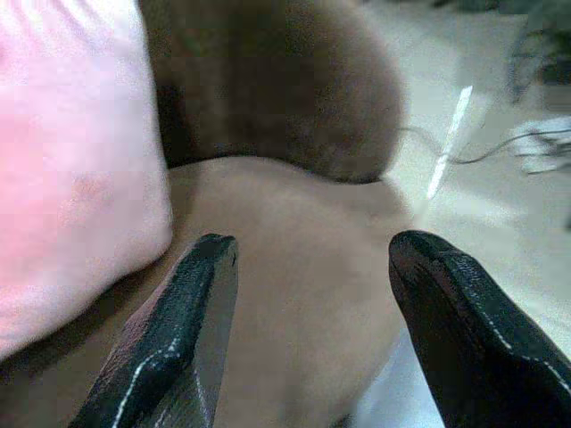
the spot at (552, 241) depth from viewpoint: 977 mm
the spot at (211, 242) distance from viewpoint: 87 mm
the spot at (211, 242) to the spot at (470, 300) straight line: 56 mm
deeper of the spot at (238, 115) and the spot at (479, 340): The spot at (238, 115)
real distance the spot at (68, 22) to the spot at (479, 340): 368 mm
